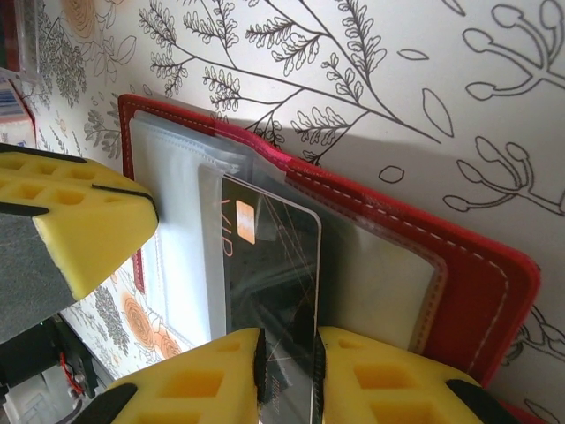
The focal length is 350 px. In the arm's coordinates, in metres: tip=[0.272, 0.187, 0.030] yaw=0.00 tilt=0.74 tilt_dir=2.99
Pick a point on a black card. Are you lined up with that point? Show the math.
Black card: pixel (274, 256)
Spot straight below the gripper: (297, 336)
Offset right in the image ≈ -0.008 m
Offset up in the image ≈ 0.022 m
Image right, in the arm's axes = (cos(yaw), sin(yaw)) = (cos(0.00), sin(0.00)) = (1.000, 0.000)
Image up, in the arm's axes = (-sin(yaw), cos(yaw)) = (0.000, 1.000)
Move = offset right × image right + offset up × image up = -0.008 × (1.000, 0.000) + 0.022 × (0.000, 1.000) = (-0.008, 0.022) m
New position = tip + move = (0.272, 0.187) + (-0.008, 0.022) = (0.264, 0.209) m
Distance to move = √((-0.008)² + 0.022²) = 0.023 m
Lined up (within 0.02 m)? 0.023 ≥ 0.02, so no
